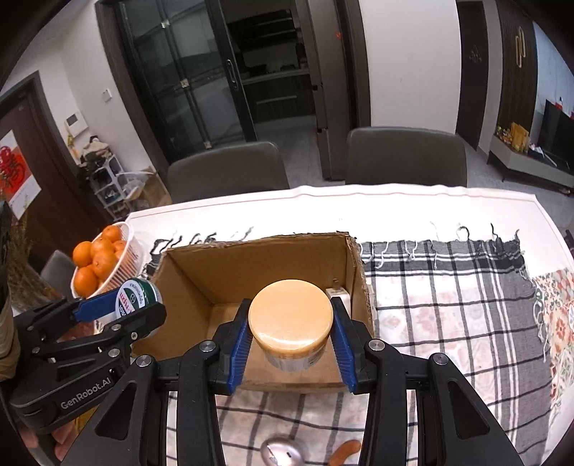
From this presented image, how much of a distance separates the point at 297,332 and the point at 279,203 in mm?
443

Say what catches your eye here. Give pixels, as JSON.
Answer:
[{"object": "silver mouse", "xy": [282, 452]}]

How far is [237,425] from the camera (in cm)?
23.0

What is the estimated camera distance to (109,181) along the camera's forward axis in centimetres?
125.0

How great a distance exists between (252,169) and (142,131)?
1.348 m

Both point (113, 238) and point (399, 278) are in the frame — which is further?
point (113, 238)

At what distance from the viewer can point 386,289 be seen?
32.8 centimetres

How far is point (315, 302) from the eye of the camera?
10.4 cm

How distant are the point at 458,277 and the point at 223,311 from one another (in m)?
0.411

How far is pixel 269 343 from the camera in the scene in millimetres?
92

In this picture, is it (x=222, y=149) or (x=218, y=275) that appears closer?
(x=218, y=275)

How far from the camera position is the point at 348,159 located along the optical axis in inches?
20.70

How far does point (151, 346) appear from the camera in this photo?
19.8 centimetres

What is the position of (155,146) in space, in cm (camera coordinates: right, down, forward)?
(-103.3, -77.3, 134.1)

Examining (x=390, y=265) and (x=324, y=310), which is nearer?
(x=324, y=310)

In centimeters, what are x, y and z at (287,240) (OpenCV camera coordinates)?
(-0.3, -0.7, 23.2)

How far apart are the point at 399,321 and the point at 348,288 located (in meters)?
0.110

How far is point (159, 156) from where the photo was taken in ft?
4.610
